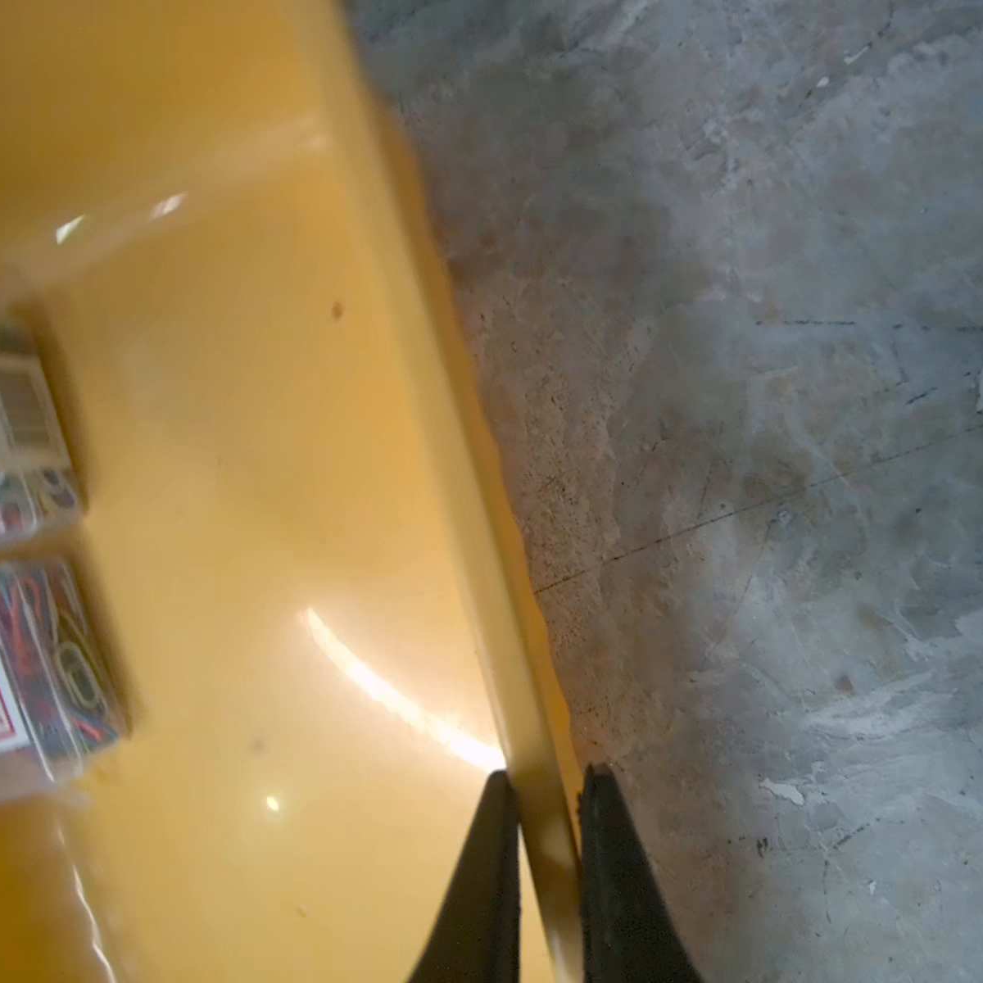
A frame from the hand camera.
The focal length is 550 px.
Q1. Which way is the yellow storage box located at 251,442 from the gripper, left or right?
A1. Left.

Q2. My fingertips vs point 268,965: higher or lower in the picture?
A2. Higher.

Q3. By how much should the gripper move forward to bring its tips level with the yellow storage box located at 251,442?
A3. 3.5 in.

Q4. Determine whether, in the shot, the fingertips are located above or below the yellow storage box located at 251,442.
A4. Below.

